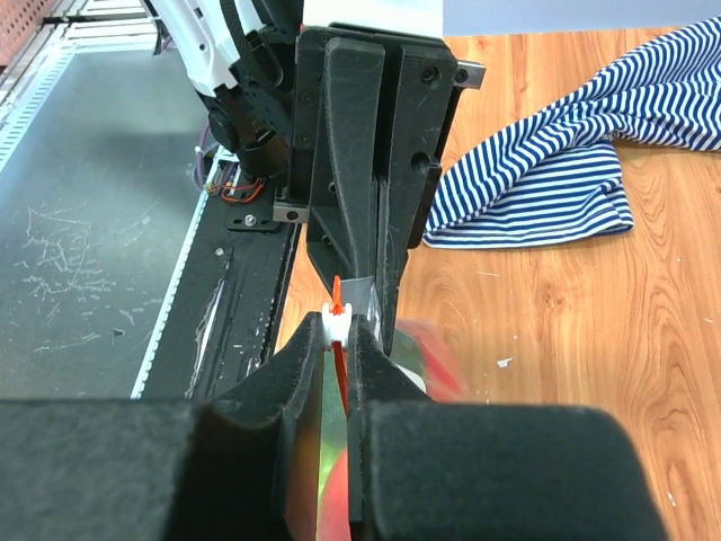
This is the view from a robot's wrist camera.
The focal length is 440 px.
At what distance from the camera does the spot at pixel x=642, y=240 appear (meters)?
0.448 m.
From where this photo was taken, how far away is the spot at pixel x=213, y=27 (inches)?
13.9 in.
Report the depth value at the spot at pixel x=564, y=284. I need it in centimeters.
43.8 cm.
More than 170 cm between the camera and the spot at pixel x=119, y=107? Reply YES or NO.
NO.
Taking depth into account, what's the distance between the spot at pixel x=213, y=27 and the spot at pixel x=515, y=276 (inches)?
14.2 in.
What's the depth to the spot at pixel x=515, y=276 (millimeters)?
450 mm.
